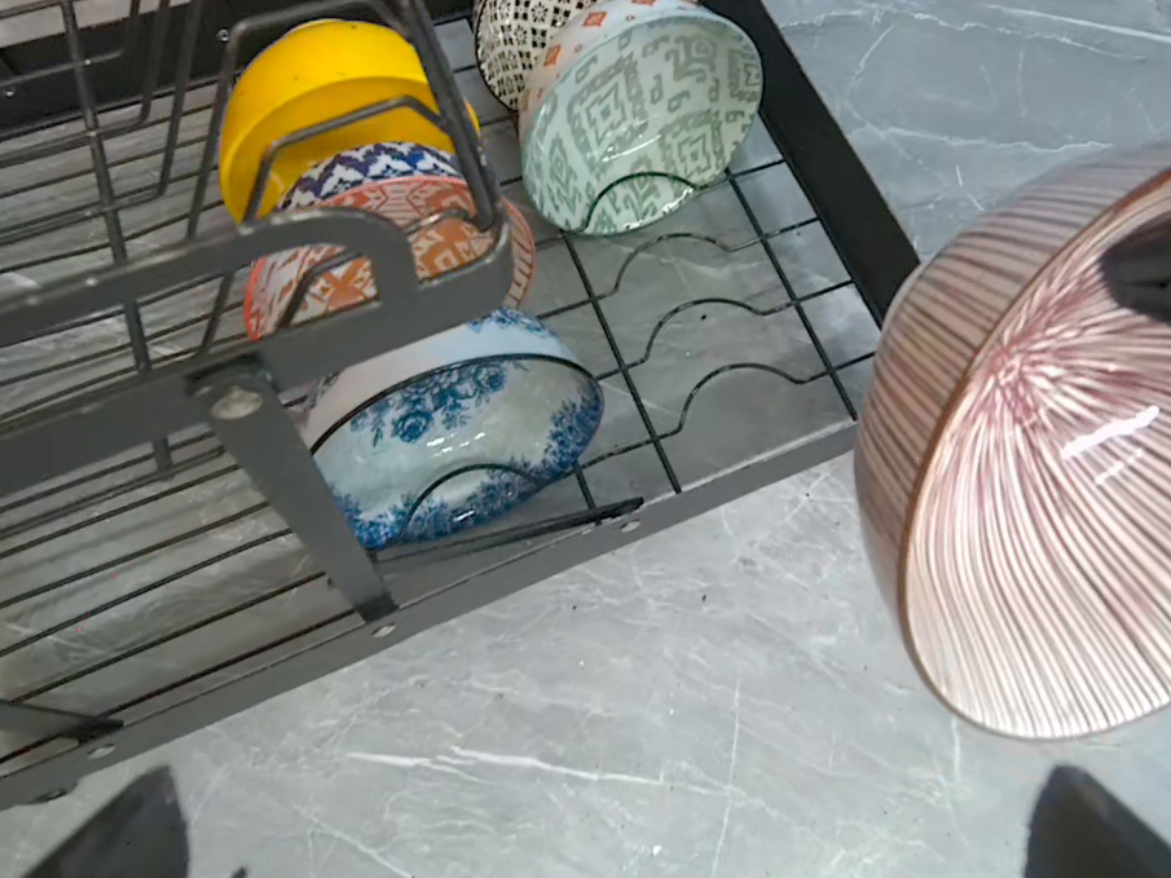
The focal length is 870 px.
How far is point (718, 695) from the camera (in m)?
0.364
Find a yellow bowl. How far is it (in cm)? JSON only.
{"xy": [338, 67], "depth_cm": 33.8}
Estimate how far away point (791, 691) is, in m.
0.367
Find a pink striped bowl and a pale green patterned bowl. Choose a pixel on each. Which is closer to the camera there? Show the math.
Pink striped bowl: at (1114, 488), depth ≈ 20.4 cm
Pale green patterned bowl: at (648, 84), depth ≈ 43.6 cm
Depths: 20.4 < 43.6
Closer to the camera: pink striped bowl
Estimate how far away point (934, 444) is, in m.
0.146
